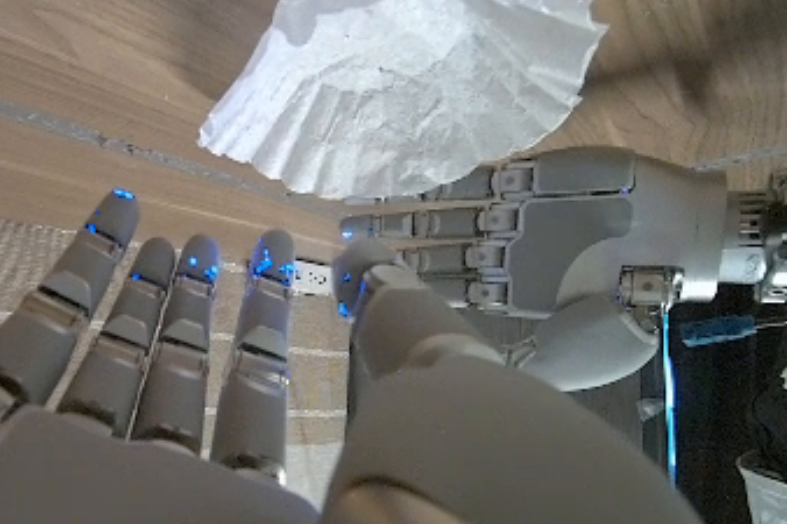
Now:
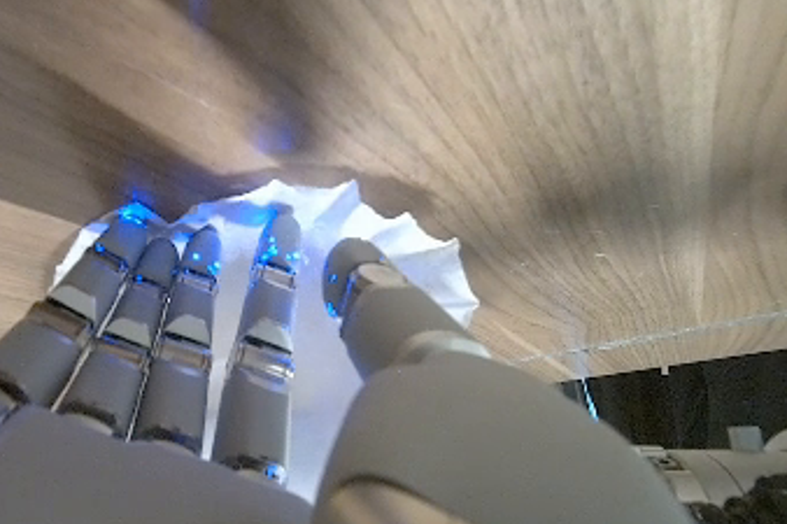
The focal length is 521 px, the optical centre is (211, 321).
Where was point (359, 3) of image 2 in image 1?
out of view
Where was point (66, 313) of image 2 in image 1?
on the gripper
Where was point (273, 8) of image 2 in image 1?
out of view
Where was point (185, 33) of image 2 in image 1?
out of view
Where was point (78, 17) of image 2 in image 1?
out of view
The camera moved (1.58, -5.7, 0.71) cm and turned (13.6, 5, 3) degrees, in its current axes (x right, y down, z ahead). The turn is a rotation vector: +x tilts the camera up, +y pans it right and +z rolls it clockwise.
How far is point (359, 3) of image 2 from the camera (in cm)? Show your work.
Match in image 1: out of view, so can't triangulate
Depth ≈ 10.6 cm
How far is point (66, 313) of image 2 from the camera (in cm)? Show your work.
Match in image 1: it moves with the camera, so can't triangulate
Depth ≈ 11.1 cm
